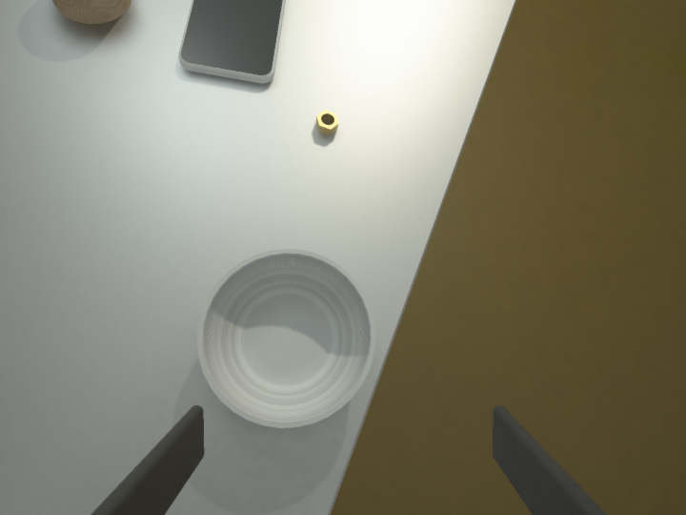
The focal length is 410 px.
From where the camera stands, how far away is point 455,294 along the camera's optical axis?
1.250 meters

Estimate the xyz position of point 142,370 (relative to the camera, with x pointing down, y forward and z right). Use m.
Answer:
(0.070, 0.254, -0.125)

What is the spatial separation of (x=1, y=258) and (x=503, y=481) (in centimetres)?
122.9

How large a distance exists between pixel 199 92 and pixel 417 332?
0.997 meters

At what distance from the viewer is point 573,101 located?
1580 mm

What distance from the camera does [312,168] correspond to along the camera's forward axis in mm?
317

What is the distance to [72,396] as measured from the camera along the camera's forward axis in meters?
0.243

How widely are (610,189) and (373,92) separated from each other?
1.475 meters

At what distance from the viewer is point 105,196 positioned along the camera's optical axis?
28.3 centimetres

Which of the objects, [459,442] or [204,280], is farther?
[459,442]

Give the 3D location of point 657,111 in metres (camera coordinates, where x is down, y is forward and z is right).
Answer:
(-0.590, 1.642, 1.270)

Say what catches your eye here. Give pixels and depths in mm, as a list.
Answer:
- nut (329, 117): 329 mm
- phone (232, 38): 332 mm
- bowl (286, 338): 270 mm

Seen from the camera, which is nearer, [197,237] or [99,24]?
[197,237]

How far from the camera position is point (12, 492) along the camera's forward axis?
0.224m

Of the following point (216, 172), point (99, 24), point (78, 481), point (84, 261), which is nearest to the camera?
point (78, 481)

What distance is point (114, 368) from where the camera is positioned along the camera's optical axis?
25.1cm

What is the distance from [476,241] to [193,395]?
119.6cm

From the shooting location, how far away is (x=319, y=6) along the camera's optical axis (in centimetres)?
36.9
